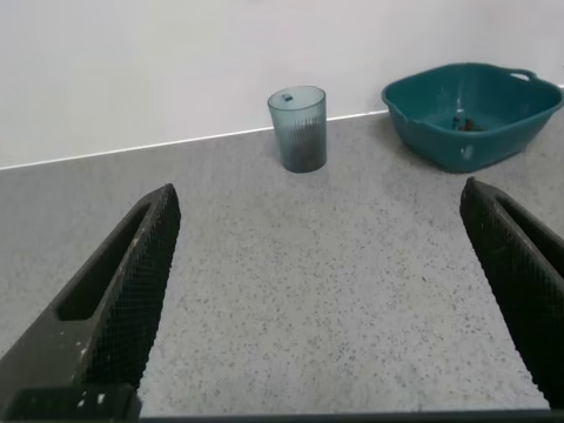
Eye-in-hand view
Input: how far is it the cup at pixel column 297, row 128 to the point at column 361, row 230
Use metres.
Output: about 0.171 meters
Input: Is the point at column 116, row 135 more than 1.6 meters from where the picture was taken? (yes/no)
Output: no
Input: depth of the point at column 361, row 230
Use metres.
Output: about 0.467 meters
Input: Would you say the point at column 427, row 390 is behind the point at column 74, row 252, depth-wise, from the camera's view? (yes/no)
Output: no
